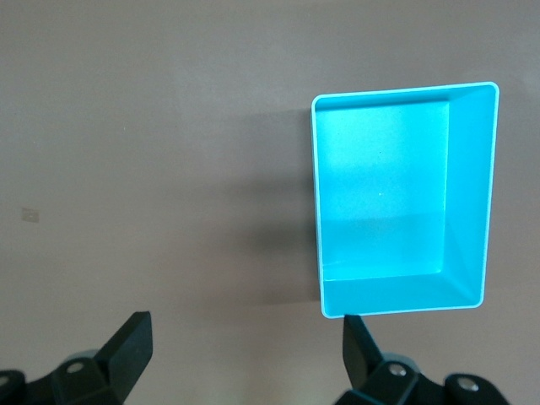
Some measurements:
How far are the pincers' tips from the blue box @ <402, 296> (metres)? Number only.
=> 0.422
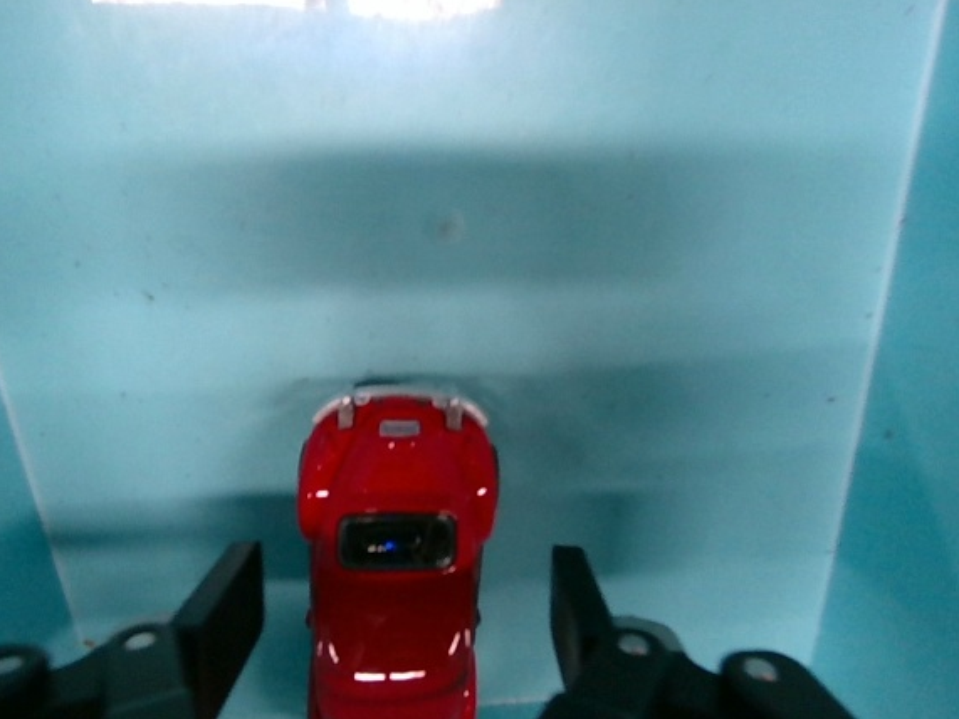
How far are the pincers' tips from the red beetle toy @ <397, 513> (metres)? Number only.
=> 0.040
